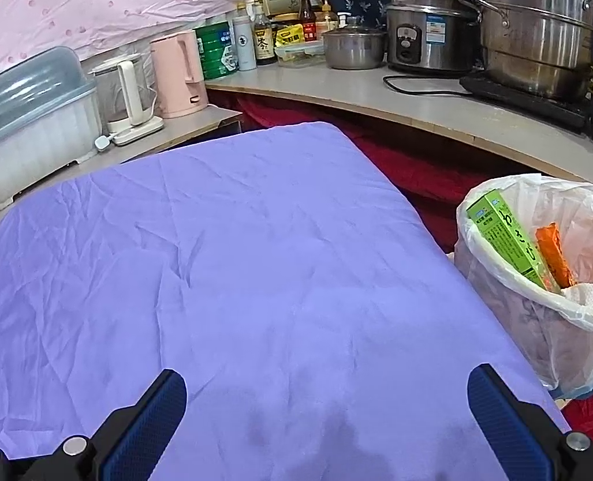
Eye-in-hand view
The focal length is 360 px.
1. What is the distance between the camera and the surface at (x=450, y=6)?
Approx. 684 millimetres.
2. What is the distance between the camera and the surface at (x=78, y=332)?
Approx. 283 millimetres.
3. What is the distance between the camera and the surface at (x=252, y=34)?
Approx. 1036 millimetres.
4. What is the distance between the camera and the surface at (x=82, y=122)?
Approx. 712 millimetres.
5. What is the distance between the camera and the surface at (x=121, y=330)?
Approx. 282 millimetres.
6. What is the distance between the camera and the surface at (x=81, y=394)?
Approx. 229 millimetres.
